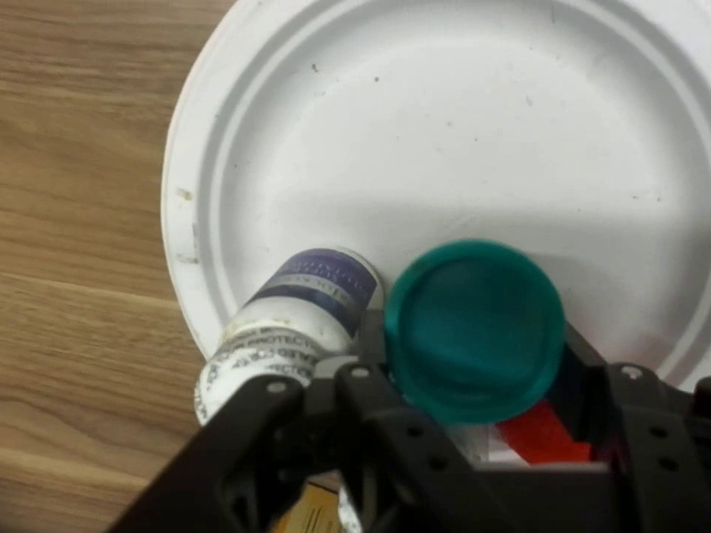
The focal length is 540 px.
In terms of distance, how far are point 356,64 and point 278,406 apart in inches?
5.16

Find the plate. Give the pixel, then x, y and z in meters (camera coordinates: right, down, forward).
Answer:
(515, 126), at (0.056, -0.049, 0.190)

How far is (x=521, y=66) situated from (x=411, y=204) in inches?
2.40

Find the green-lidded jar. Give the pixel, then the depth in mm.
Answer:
(476, 325), 150 mm

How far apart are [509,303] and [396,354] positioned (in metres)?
0.034

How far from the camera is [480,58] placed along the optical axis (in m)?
0.185

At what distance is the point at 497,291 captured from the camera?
0.485 feet

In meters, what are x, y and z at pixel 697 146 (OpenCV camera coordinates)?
(0.108, -0.038, 0.171)

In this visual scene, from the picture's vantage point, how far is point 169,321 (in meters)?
0.248

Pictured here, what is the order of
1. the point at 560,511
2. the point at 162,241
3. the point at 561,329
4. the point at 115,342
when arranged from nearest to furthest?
1. the point at 560,511
2. the point at 561,329
3. the point at 162,241
4. the point at 115,342

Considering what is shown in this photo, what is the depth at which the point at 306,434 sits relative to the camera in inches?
4.51

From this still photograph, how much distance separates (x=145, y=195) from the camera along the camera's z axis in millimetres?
229

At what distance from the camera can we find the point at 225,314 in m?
0.224

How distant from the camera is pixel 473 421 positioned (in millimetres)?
149

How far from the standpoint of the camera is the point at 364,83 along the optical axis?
19.5 centimetres

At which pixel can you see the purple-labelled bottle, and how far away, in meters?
(324,288), 0.167 meters

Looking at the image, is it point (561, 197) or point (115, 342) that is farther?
point (115, 342)

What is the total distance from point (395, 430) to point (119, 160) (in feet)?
0.597

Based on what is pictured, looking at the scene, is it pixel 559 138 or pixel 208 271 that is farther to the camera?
pixel 208 271

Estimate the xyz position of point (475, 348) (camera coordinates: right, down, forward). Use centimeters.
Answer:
(3.3, 2.3, 15.0)
